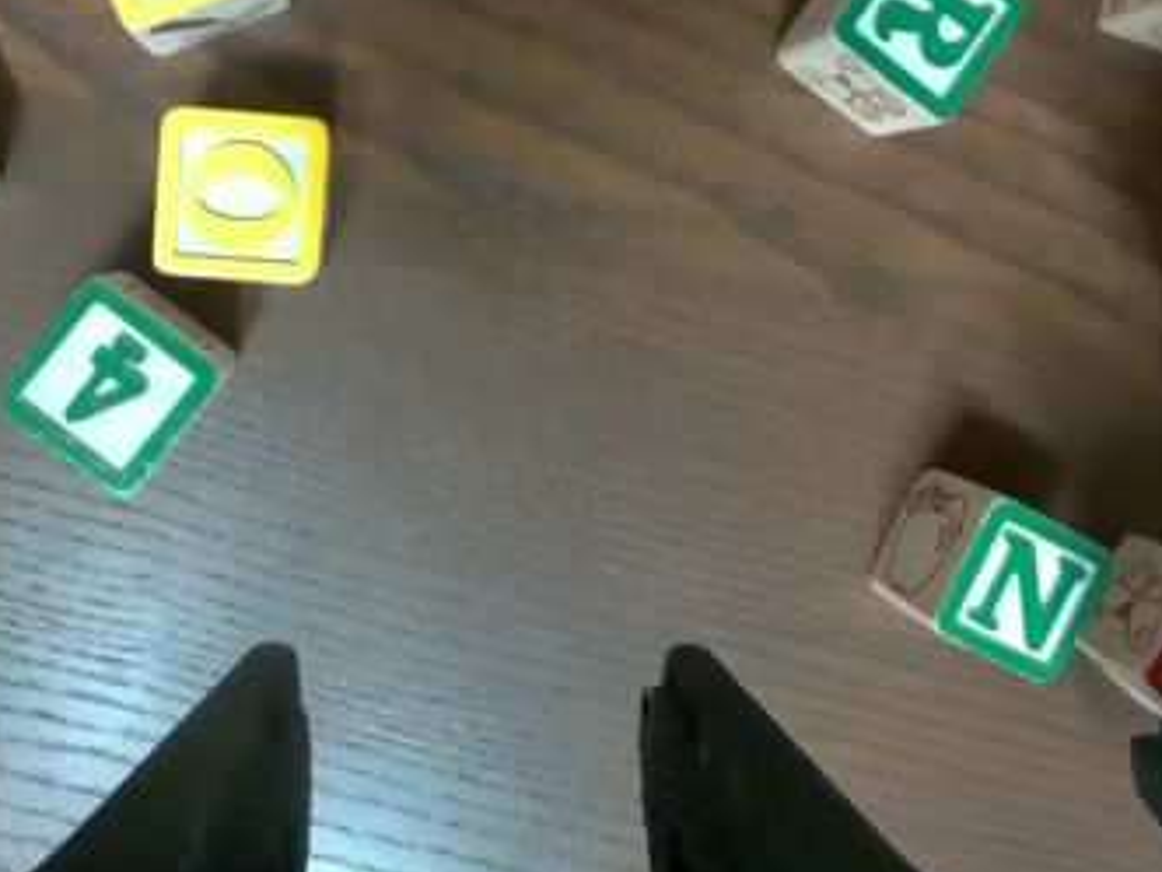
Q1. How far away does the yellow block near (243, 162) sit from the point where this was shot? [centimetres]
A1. Roughly 20.4 cm.

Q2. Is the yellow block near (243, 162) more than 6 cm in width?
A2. Nope.

